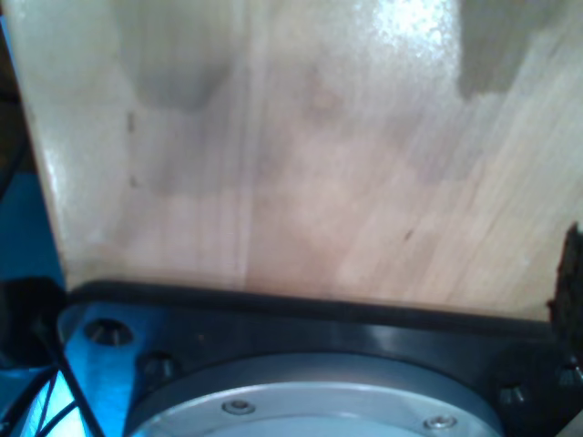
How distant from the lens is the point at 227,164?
11.2 centimetres

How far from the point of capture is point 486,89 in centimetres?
10.0

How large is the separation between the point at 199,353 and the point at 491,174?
0.084 metres

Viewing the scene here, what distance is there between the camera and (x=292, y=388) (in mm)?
136

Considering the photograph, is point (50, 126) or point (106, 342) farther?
point (106, 342)

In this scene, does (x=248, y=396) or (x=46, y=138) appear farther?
(x=248, y=396)

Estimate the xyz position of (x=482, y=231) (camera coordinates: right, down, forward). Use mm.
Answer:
(43, 2, 124)

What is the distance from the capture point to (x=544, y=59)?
0.096m

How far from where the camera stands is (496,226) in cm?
12.3

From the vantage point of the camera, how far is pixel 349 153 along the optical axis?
0.110 m

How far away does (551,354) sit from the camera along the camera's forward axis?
146 millimetres

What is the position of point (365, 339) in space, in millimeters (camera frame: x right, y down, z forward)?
(19, 30, 141)

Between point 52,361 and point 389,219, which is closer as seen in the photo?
point 389,219

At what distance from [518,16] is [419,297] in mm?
71

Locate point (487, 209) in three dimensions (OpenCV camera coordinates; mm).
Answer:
(42, -3, 119)

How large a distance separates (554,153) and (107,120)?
86mm

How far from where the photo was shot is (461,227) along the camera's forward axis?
123mm

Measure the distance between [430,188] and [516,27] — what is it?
0.035 meters

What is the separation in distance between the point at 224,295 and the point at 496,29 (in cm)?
8.5

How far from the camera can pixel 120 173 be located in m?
0.114
